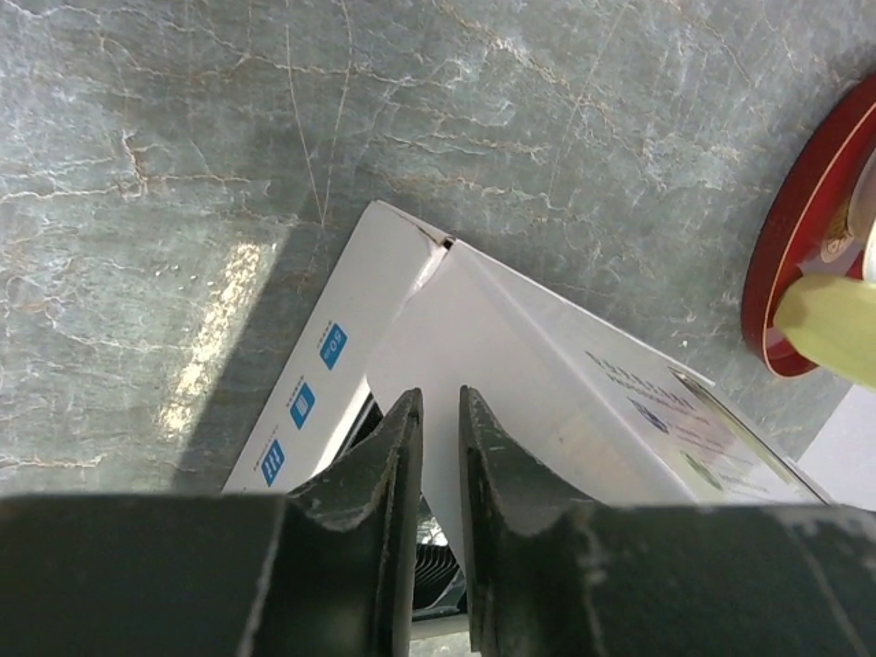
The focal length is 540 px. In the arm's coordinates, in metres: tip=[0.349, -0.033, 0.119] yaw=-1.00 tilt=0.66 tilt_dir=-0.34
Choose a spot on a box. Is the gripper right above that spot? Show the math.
Box: pixel (418, 311)
Spot straight below the gripper: (307, 271)
Gap right in the picture ≈ 0.017 m
Gap up in the picture ≈ 0.004 m
Picture right, in the arm's axes = (cos(yaw), sin(yaw)) = (cos(-1.00), sin(-1.00)) = (0.540, -0.841)
Picture up, in the arm's axes = (-sin(yaw), cos(yaw)) = (0.841, 0.540)
Move = gap right × picture right + gap up × picture up = 0.017 × (0.540, -0.841) + 0.004 × (0.841, 0.540) = (0.013, -0.012) m
New position = tip + move = (0.349, -0.033) + (0.013, -0.012) = (0.362, -0.045) m
Distance to move = √(0.013² + (-0.012)²) = 0.018 m
Lined up (within 0.02 m)? 0.018 < 0.02, so yes
